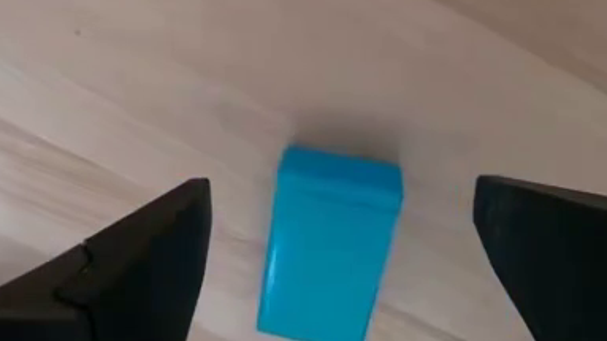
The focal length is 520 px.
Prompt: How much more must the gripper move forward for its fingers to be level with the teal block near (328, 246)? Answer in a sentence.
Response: The along-axis distance from the fingertips to the teal block near (328, 246) works out to 0.029 metres.

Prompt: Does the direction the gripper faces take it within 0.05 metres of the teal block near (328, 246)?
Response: Yes

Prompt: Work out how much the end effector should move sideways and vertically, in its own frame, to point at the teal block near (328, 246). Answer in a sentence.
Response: Aligning the claw with the teal block near (328, 246) in the gripper's own frame takes 0.003 metres left and 0.031 metres down.

